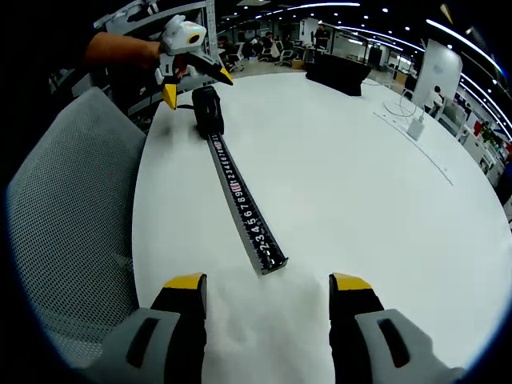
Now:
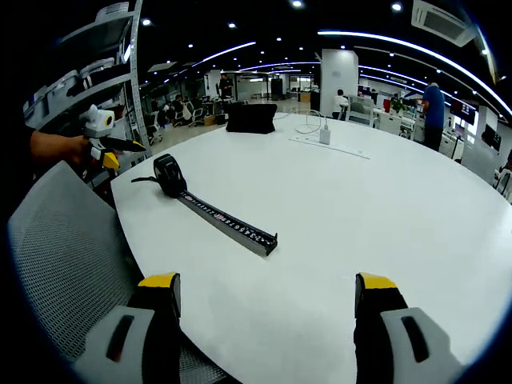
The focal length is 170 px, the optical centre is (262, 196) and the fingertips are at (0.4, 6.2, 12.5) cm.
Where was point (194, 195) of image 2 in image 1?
[225, 143]
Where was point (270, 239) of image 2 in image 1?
[279, 257]
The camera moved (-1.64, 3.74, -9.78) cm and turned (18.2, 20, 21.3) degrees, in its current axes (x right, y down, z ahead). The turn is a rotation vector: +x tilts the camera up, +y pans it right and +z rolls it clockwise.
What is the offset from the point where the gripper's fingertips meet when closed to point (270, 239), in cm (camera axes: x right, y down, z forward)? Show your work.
Match in image 1: (279, 257)
Lens distortion: small
Corrected for the turn = (279, 257) rotated by (-18.2, -20, -21.3) degrees = (254, 327)
Disparity in y = 327 - 239 = 88 px
Pixels from centre = 327 - 196 = 131 px
Depth = (focal length * move down - pixels from centre * move ahead) / disparity = (170 * 3.74 - 131 * (-9.78)) / 88 = (635.8 - (-1281.18)) / 88 = 1916.98 / 88 = 21.8 cm
Right of the camera ~ 1.1 cm
Down from the camera ~ 5.7 cm
From the fingertips = (right, down, depth) - fingertips = (1.1, 5.7, 21.8) - (0.4, 6.2, 12.5) = (0.7, -0.5, 9.3) cm
Between the fingers? no
